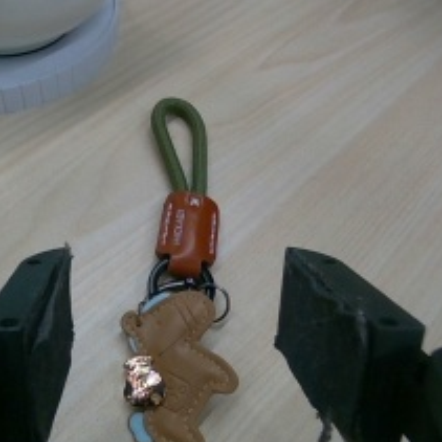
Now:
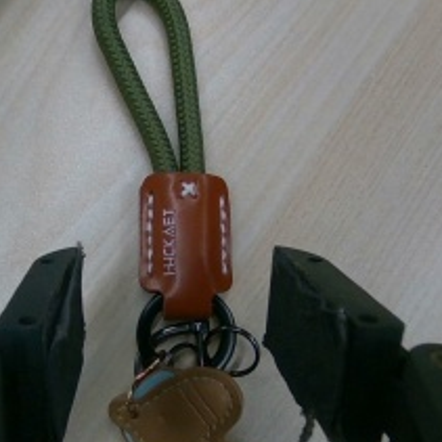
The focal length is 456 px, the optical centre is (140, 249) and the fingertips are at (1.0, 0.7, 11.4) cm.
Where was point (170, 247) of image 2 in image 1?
[178, 229]
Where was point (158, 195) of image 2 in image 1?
[175, 203]
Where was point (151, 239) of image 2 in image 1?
[167, 227]
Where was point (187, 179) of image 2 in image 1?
[195, 196]
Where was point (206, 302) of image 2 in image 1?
[197, 266]
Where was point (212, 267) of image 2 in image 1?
[203, 246]
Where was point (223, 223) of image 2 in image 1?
[213, 226]
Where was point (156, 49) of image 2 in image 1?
[185, 140]
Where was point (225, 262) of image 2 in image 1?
[212, 247]
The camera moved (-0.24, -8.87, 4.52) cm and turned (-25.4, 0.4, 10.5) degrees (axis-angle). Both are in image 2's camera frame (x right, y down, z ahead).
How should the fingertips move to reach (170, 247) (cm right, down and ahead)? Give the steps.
In image 1: (178, 229)
Lens distortion: small
Without the rotation = (178, 229) rotated by (25.4, -0.4, -10.5) degrees = (154, 1)
Parallax in y = 1 - 247 = -246 px
Pixels from centre = 1 - 249 = -248 px
Depth = (focal length * move down - pixels from centre * move ahead) / parallax = (456 * (-8.87) - (-248) * 4.52) / (-246) = (-4044.72 - (-1120.96)) / (-246) = -2923.76 / (-246) = 11.9 cm
Right of the camera = (x - centre x) * depth / focal length = (170 - 140) * 11.9 / 456 = 0.8 cm
Down from the camera = (y - centre y) * depth / focal length = (247 - 249) * 11.9 / 456 = -0.1 cm
Offset = (right, down, depth) - fingertips = (0.8, -0.1, 11.9) - (1.0, 0.7, 11.4) = (-0.2, -0.8, 0.5) cm
Is that point where the fingertips would close? maybe
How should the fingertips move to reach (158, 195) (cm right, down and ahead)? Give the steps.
In image 1: (175, 203)
Lens distortion: small
Without the rotation = (175, 203) rotated by (25.4, -0.4, -10.5) degrees = (146, -32)
Parallax in y = -32 - 195 = -227 px
Pixels from centre = -32 - 249 = -281 px
Depth = (focal length * move down - pixels from centre * move ahead) / parallax = (456 * (-8.87) - (-281) * 4.52) / (-227) = (-4044.72 - (-1270.12)) / (-227) = -2774.6 / (-227) = 12.2 cm
Right of the camera = (x - centre x) * depth / focal length = (158 - 140) * 12.2 / 456 = 0.5 cm
Down from the camera = (y - centre y) * depth / focal length = (195 - 249) * 12.2 / 456 = -1.4 cm
Offset = (right, down, depth) - fingertips = (0.5, -1.4, 12.2) - (1.0, 0.7, 11.4) = (-0.5, -2.1, 0.8) cm
Is that point where the fingertips would close? no
